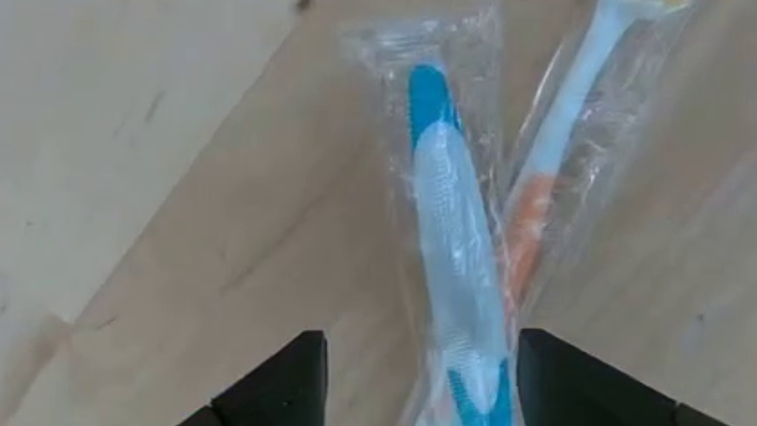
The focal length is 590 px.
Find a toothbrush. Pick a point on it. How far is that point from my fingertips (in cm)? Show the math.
Where the fingertips would meet: pixel (418, 349), depth ≈ 11.0 cm
Toothbrush: pixel (457, 250), depth ≈ 11.7 cm
Forward = object depth − fingertip depth = 11.7 − 11.0 = 0.7 cm
Right of the fingertips ≈ 0.8 cm
Down from the fingertips ≈ -1.9 cm
Distance = √(forward² + right² + down²) = √(0.7² + 0.8² + (-1.9)²) = 2.2 cm
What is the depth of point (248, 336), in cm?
14.0
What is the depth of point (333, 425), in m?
0.145
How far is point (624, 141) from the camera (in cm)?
12.8
